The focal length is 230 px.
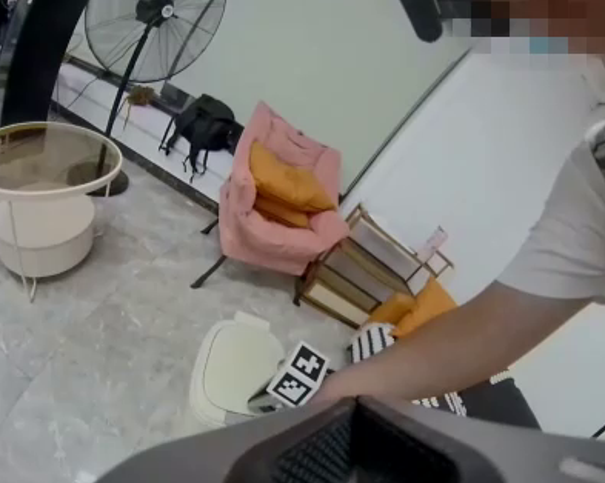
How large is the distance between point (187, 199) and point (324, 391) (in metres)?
1.843

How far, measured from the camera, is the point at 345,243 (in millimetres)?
1484

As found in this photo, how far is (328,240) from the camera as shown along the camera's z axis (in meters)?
1.222

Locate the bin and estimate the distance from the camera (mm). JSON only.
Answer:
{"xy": [230, 365], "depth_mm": 501}

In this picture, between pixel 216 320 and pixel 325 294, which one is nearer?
pixel 216 320

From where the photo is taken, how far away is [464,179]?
136.9 centimetres

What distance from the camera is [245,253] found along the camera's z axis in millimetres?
1142

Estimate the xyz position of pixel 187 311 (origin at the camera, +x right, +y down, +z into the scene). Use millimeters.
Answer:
(-546, 306, 1021)

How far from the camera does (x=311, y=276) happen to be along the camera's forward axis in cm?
152.8

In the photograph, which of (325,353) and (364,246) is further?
(364,246)

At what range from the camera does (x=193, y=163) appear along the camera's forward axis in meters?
1.684

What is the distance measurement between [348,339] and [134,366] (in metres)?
1.222

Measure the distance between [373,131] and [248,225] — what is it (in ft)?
3.906

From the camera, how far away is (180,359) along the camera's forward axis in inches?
32.18

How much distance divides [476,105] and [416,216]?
89.4cm

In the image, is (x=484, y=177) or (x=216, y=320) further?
(x=484, y=177)

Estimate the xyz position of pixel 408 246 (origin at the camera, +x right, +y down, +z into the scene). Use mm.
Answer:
(752, 21, 1550)

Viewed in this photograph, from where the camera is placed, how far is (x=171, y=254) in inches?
49.73
